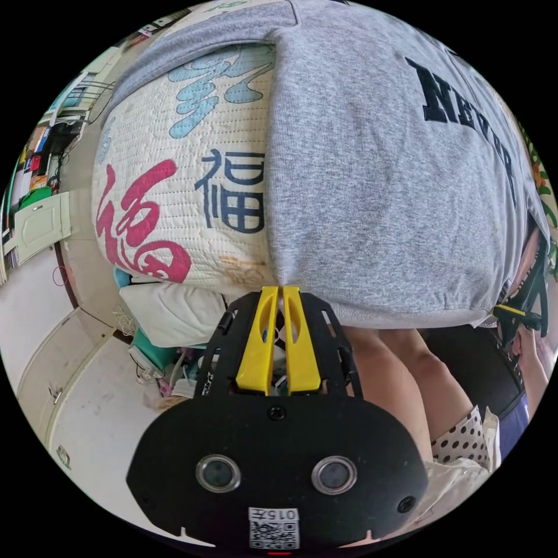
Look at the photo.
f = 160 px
From the camera's viewpoint, the farther of the spot at <165, 292> and the spot at <419, 280> is the spot at <165, 292>.
The spot at <403, 273> appears at a camera distance of 178 millimetres.
Of the spot at <139, 242> and the spot at <327, 218>, nearest the camera position is the spot at <327, 218>.
From where the picture was taken, the spot at <354, 276> is about 184 millimetres away.
The depth of the spot at <179, 201> is 172 millimetres.
From the spot at <354, 276> to the spot at <165, 292> it is 530 millimetres.
